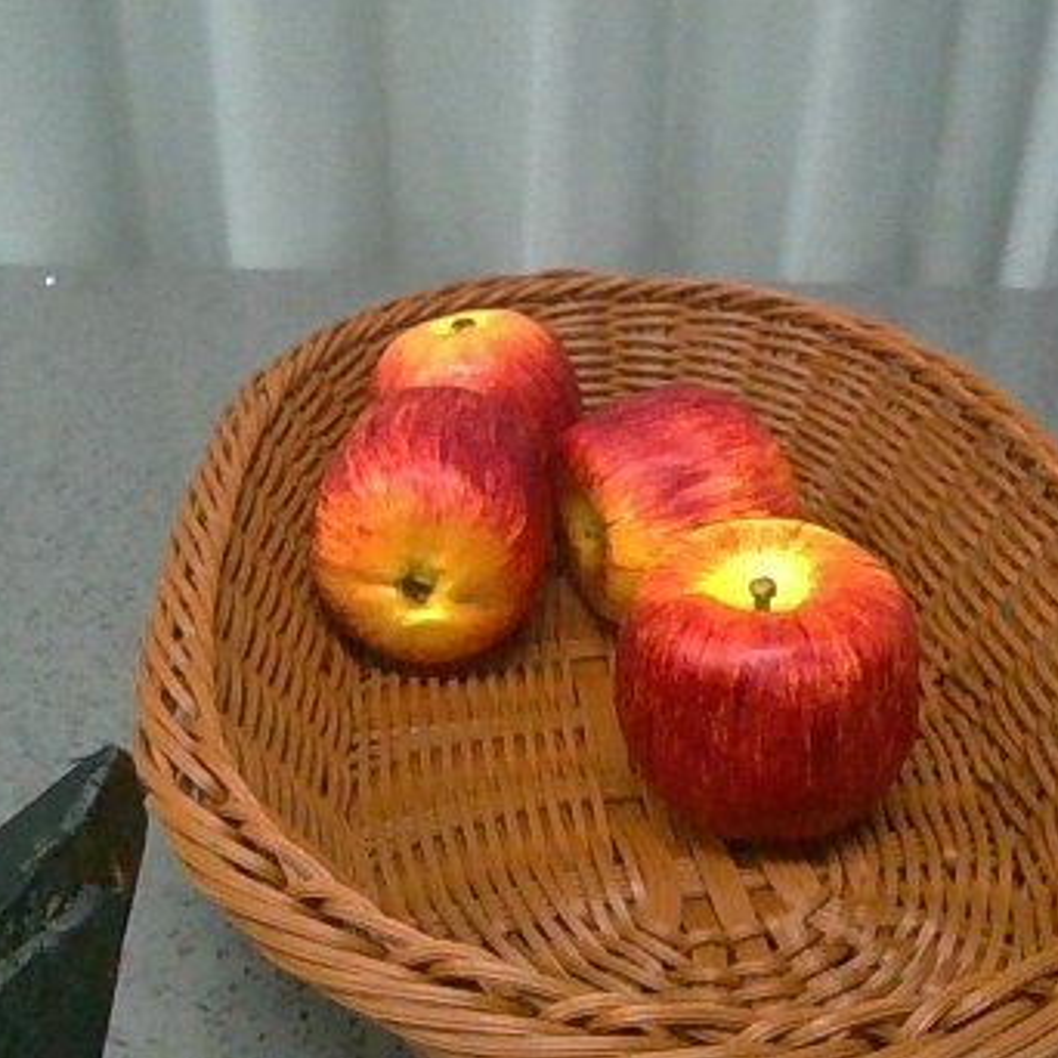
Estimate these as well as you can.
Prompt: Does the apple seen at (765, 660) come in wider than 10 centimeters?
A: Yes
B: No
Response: B

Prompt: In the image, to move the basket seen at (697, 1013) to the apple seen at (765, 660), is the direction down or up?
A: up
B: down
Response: A

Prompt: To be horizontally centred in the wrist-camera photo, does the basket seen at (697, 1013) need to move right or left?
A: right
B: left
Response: B

